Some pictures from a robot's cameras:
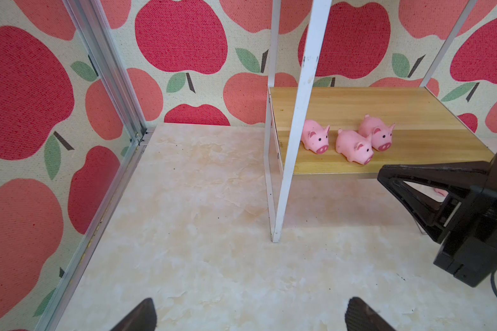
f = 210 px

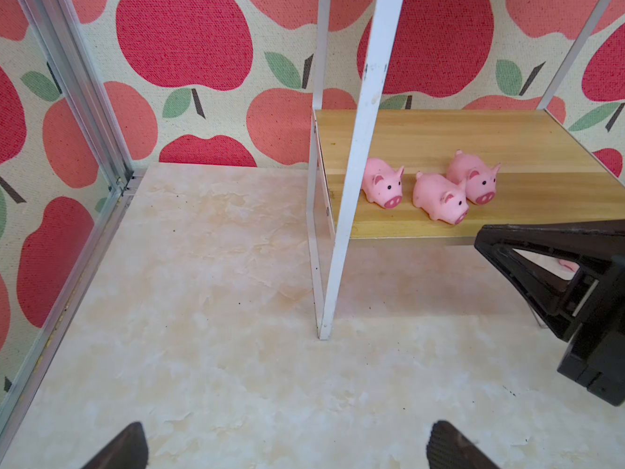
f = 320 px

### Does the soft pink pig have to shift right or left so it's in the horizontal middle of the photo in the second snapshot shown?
left

